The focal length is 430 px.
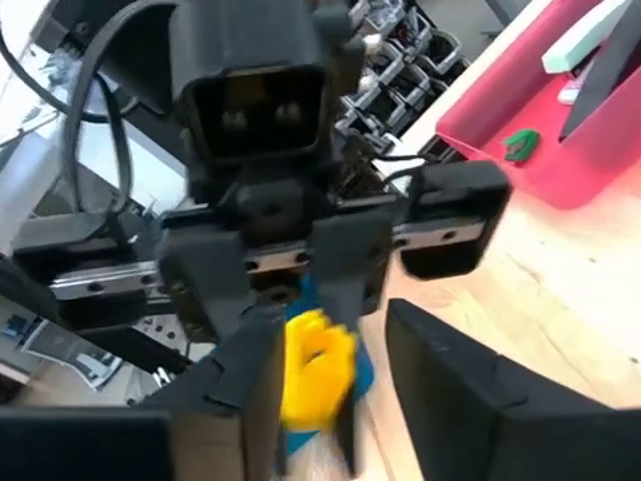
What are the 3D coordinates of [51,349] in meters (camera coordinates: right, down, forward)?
(-2.102, 0.849, 3.222)

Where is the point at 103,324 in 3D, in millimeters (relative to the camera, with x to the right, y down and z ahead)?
(-94, 36, 180)

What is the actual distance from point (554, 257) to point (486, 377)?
339mm

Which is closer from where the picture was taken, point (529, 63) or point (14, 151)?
point (529, 63)

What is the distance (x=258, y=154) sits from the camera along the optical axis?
15.3 centimetres

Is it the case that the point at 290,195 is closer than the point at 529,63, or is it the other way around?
the point at 290,195

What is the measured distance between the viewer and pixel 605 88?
36.1 centimetres

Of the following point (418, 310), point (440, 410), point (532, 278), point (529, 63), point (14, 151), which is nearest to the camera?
point (440, 410)

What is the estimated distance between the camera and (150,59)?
0.584ft

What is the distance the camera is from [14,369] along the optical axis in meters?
3.76

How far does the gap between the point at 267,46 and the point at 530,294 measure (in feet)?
1.03

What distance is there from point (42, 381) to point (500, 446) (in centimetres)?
442.2

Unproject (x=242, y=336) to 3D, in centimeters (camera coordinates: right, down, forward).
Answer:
(-1.5, 1.8, 8.2)

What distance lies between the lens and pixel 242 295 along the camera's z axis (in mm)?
148

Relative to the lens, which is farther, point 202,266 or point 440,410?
point 202,266

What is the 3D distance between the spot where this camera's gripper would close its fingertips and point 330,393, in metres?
0.03

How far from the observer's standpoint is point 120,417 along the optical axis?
1.35 inches

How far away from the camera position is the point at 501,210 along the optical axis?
0.562 ft

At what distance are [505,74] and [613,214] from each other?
0.22 m

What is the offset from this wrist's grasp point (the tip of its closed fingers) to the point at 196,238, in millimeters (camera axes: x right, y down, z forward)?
(-44, -20, 31)

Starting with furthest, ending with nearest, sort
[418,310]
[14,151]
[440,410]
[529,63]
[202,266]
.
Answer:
[14,151], [529,63], [202,266], [418,310], [440,410]

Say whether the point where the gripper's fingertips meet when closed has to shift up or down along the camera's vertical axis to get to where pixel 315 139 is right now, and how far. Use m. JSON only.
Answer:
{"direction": "up", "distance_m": 0.055}

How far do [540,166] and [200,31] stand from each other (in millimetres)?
309

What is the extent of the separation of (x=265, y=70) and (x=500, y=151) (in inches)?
16.97

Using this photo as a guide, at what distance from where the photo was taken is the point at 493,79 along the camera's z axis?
0.50m

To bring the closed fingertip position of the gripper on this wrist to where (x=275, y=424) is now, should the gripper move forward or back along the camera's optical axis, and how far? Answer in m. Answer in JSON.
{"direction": "back", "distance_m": 0.024}

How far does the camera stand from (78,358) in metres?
3.23
